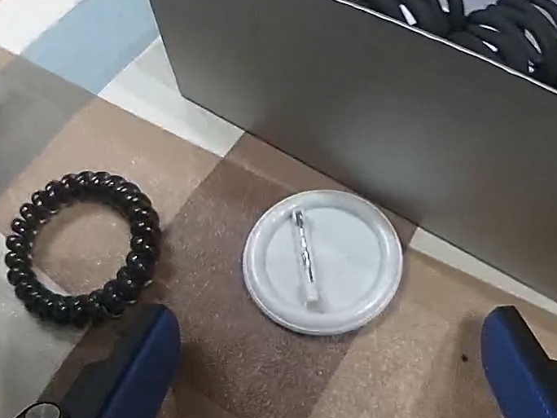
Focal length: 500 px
<question>in the photo, does the white pin badge have to go down or up to get to the grey box at (483,135)?</question>
<answer>up</answer>
<question>In the frame, is the white pin badge to the right or to the left of the grey box at (483,135)?</question>
<answer>left</answer>
<question>Does the white pin badge come in narrower than 20mm? Answer yes or no.</question>
<answer>no</answer>
